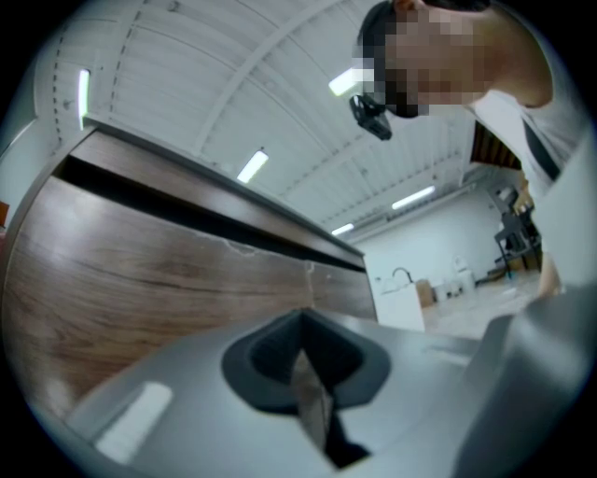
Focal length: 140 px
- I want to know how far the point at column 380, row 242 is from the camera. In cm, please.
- The point at column 380, row 242 sits about 416 cm away.
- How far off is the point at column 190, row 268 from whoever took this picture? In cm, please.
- 11 cm or so.
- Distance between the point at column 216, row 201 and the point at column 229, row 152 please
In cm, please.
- 253 cm
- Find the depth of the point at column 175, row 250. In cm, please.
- Maybe 10 cm.
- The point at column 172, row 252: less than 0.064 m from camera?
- No
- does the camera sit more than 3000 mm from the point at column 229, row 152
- No
